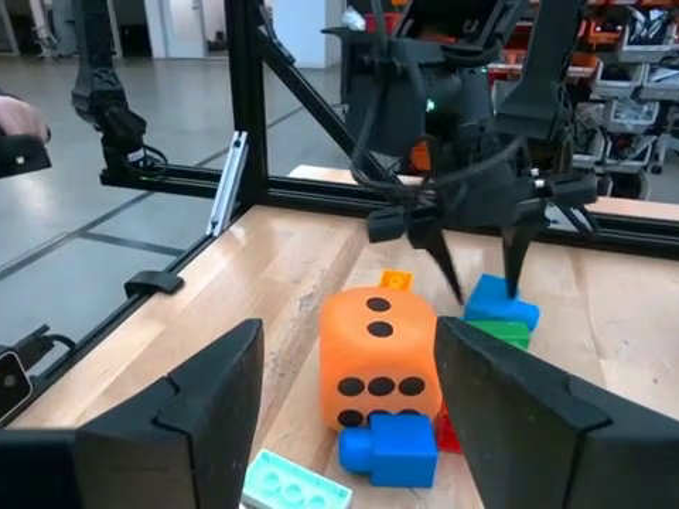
true distance the point at [596, 118] to the point at [137, 187] - 1.9 metres
estimated depth of the point at [335, 414] - 0.3 metres
farthest of the point at [137, 187] and the point at [314, 43] - The point at [314, 43]
the point at [242, 275]/the point at [58, 150] closer to camera - The point at [242, 275]
depth reading for the point at [596, 118] - 1.9 metres
viewer distance to the point at [71, 156] - 3.4 metres
